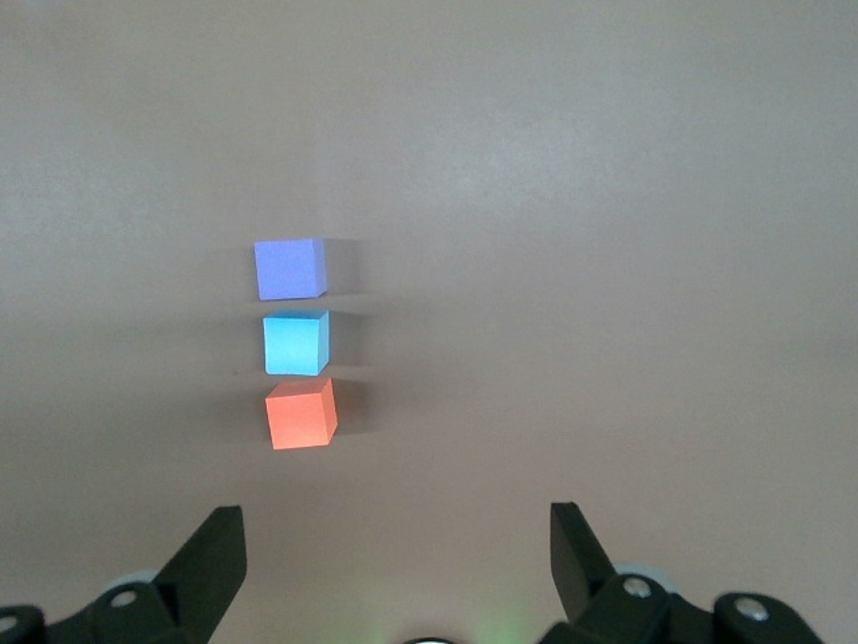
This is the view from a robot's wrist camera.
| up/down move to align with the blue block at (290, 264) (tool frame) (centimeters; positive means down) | -7.7 |
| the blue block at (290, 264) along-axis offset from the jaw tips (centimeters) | 37.7 |
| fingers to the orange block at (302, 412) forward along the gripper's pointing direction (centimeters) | 39.4 |
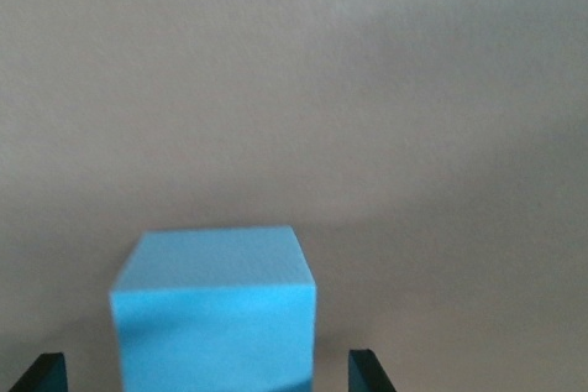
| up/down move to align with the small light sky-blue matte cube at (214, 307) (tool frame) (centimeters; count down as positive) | -3.1 |
